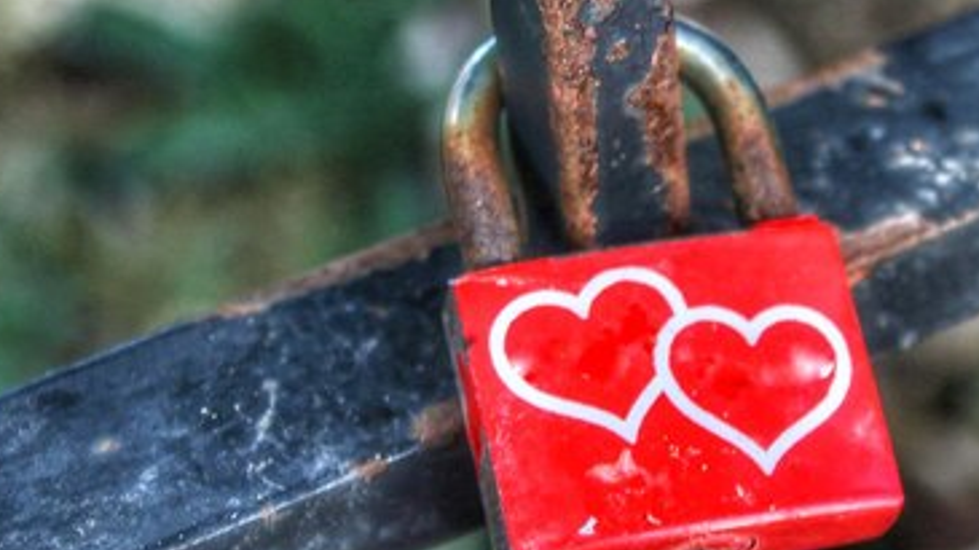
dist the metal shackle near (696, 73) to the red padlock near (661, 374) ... 3.3 cm
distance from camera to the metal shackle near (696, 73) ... 30.8 cm
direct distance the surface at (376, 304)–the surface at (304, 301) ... 0.7 cm
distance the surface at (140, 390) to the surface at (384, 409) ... 2.4 cm
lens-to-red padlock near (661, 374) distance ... 29.3 cm
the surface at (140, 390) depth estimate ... 30.4 cm
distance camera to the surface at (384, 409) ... 30.5 cm
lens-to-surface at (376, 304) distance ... 31.4 cm
